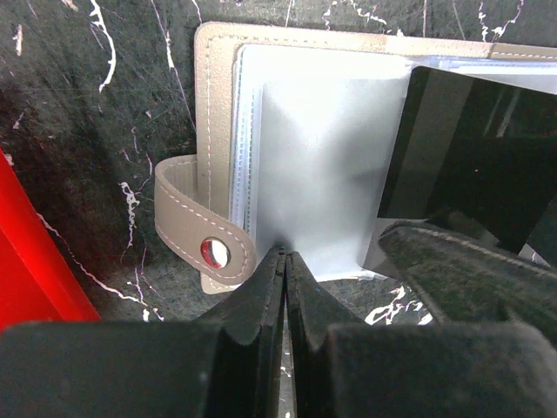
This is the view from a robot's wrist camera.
Query: Estimate how far from the lens the card holder near (215, 113) is. (Unit: centimeters)
Result: 11.9 cm
Query: I'd like to know which is nearer the camera: the spot at (262, 96) or the spot at (142, 250).
Result: The spot at (262, 96)
Query: Which of the two, the spot at (470, 135) or the spot at (2, 207), is further from the camera?
Result: The spot at (470, 135)
Query: Depth-wise, the spot at (535, 77) or the spot at (553, 270): which comes first?
Result: The spot at (553, 270)
Query: Depth of the spot at (374, 239) from the viewer? (Unit: centimeters)
Result: 15.4 cm
Query: Please determine how far apart the spot at (2, 207) and the card holder near (215, 113) are. (Unit: centimeters)
Result: 6.1 cm
